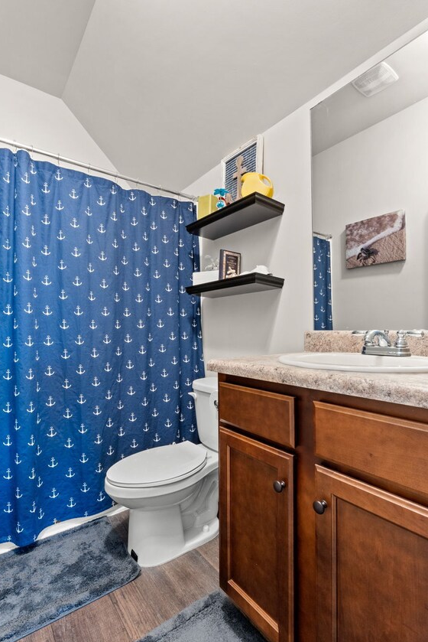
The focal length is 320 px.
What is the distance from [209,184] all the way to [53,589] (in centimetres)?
220

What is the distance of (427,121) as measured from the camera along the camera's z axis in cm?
110

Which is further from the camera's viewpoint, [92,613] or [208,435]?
[208,435]

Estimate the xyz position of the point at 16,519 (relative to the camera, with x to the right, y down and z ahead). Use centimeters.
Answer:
(-95, 96, 159)

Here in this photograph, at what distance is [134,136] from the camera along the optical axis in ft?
6.87

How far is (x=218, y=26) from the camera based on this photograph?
139 centimetres

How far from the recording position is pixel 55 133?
2184 millimetres

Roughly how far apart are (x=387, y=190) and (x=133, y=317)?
1.43 meters

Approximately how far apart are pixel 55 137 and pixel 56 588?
2.50 m

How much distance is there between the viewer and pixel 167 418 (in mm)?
2036

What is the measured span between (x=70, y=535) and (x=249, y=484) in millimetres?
1227

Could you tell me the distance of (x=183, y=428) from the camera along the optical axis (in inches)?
83.3

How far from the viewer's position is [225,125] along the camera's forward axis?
1.77 meters

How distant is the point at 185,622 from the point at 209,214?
5.82 feet

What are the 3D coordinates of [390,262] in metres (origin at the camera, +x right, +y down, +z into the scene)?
(0.67, -0.22, 1.21)

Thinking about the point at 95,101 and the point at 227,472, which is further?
the point at 95,101

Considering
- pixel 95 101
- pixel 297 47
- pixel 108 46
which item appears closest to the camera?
pixel 297 47

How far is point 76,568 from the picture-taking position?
1.46m

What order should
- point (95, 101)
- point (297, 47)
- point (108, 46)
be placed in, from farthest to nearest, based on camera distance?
point (95, 101)
point (108, 46)
point (297, 47)

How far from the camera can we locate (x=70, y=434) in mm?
1728

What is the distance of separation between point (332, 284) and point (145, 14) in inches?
58.6

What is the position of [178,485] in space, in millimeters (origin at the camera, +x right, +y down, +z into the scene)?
(-153, 715, 1417)
